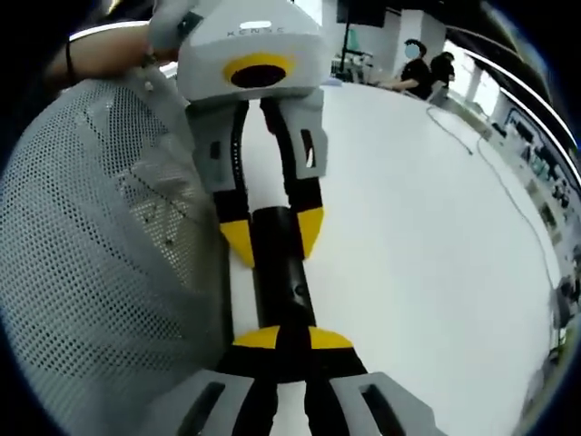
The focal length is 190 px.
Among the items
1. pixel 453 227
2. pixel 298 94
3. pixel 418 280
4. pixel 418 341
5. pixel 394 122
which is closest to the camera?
pixel 298 94

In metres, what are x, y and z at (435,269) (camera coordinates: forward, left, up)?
(0.160, -0.154, -0.038)

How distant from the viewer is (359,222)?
0.191 m

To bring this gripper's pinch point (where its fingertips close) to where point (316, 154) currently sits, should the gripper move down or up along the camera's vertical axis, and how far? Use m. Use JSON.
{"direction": "up", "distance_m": 0.110}

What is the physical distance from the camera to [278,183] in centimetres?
22.0

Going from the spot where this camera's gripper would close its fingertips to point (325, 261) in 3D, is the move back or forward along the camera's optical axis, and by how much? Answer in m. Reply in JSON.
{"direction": "forward", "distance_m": 0.040}

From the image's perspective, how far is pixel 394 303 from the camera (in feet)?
0.474

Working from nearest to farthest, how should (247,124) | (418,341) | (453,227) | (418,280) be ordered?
1. (418,341)
2. (418,280)
3. (453,227)
4. (247,124)

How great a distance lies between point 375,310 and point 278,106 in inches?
6.75

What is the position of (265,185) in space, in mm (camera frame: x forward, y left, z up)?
(219, 29, 56)

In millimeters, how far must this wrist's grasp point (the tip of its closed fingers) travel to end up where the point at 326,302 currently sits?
27

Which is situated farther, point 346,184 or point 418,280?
point 346,184

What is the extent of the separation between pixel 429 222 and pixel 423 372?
0.174 m

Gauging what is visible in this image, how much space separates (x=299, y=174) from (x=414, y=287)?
14.7 centimetres

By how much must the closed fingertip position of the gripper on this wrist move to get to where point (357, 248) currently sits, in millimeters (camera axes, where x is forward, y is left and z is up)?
(47, -52, 42)

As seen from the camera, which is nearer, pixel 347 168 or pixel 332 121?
pixel 347 168

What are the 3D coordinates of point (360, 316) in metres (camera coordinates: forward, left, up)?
(0.140, -0.058, -0.068)

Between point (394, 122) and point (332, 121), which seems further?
point (394, 122)

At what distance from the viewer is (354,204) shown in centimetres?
20.4

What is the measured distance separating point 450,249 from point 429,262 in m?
0.047

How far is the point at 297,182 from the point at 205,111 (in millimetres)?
80

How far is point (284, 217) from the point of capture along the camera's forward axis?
0.581ft

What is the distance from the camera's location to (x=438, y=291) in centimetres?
14.7

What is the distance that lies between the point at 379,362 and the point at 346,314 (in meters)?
0.053

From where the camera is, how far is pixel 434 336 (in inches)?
4.85

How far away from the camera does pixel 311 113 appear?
11.0 centimetres

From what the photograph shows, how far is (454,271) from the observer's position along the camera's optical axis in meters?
0.158
